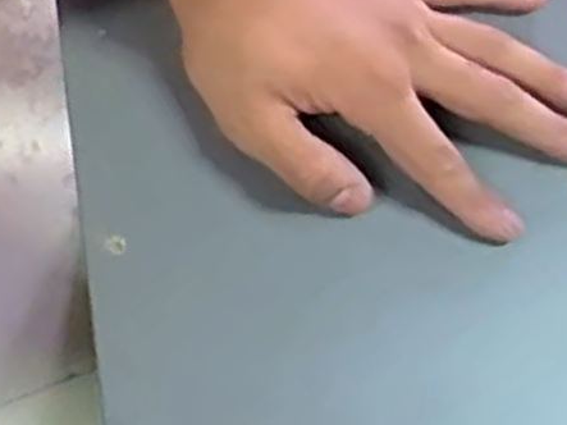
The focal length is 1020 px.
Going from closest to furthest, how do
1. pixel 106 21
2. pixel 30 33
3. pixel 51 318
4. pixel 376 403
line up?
pixel 376 403
pixel 106 21
pixel 51 318
pixel 30 33

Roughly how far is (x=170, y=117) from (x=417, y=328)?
13.2 cm

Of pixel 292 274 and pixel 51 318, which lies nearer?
pixel 292 274

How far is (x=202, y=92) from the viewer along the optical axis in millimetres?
423

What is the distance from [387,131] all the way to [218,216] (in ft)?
0.244

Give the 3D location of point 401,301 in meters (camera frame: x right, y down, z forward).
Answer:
(0.045, 0.035, 0.421)

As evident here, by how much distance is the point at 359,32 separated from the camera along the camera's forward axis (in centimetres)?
40.9

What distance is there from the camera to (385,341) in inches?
16.21

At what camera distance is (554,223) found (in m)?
0.446

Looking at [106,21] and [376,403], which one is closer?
[376,403]

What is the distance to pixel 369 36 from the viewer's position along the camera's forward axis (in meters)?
0.410

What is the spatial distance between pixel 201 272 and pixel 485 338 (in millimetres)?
113

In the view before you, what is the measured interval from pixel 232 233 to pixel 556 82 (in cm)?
14.8

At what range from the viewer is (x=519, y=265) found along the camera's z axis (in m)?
0.436

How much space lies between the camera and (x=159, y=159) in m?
0.426

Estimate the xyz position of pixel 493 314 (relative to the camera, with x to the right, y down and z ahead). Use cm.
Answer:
(8.0, 4.0, 42.8)

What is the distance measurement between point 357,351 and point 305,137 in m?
0.086

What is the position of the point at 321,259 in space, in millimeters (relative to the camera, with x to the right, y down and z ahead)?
(14, 19, 421)

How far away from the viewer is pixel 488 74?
43.7cm

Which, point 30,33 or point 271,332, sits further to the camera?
point 30,33

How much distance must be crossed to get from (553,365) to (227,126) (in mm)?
156

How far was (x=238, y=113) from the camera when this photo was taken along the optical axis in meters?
0.415

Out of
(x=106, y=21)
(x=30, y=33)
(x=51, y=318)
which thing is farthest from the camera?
(x=30, y=33)
